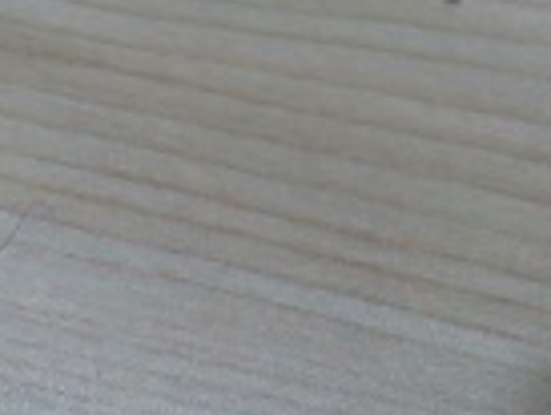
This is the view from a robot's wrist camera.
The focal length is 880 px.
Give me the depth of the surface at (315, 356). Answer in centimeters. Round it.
~10 centimeters

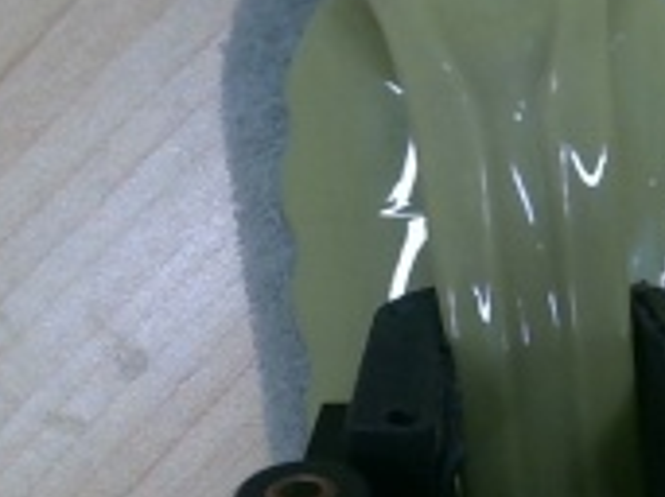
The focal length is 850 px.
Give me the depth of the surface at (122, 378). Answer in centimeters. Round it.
~15 centimeters

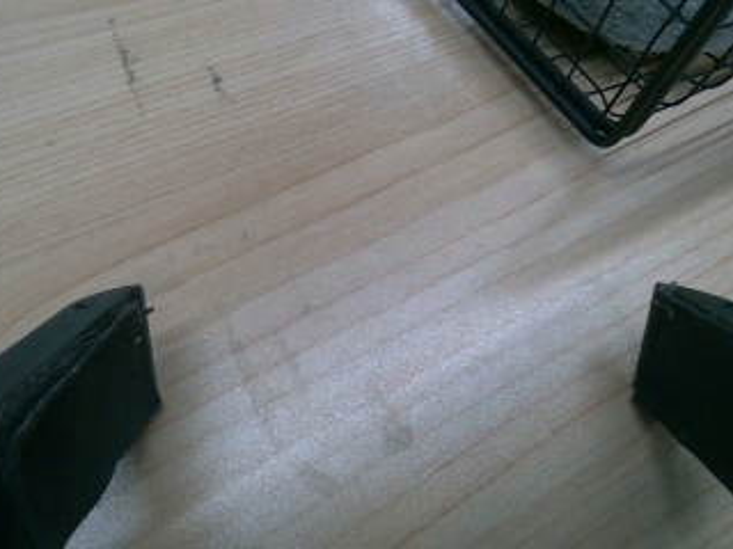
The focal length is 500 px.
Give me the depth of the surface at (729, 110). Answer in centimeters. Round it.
~13 centimeters

